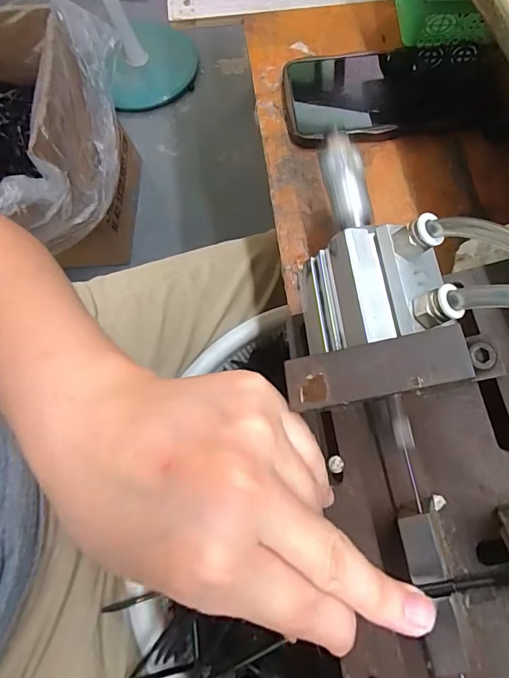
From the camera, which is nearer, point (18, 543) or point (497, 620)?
point (497, 620)

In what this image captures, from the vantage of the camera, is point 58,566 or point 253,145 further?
point 253,145

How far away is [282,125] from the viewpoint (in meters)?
0.30

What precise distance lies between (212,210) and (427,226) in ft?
3.54

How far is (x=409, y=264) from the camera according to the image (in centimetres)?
18.2

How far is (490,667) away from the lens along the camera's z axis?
0.674 feet

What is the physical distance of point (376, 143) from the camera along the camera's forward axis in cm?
28.8

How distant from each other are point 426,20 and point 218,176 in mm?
920

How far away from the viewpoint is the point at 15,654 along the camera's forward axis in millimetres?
394

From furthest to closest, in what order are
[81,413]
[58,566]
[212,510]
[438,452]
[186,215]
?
[186,215] > [58,566] > [438,452] > [81,413] > [212,510]

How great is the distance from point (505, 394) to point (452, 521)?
6.2 cm

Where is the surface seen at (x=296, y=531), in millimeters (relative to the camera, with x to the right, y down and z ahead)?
(16, 57, 161)

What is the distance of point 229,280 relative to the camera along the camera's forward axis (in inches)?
18.12

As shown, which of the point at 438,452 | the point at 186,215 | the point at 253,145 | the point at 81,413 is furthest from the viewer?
the point at 186,215

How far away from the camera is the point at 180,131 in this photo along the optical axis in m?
1.13

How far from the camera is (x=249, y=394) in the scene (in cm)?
17.3

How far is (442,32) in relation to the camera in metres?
0.28

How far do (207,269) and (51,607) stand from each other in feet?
0.93

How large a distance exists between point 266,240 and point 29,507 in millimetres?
294

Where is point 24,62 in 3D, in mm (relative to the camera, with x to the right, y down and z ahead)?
(-446, -545, 810)

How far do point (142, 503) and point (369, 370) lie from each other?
0.09 meters

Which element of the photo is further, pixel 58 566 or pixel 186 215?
pixel 186 215

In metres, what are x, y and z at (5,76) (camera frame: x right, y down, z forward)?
(-0.494, -0.533, 0.846)
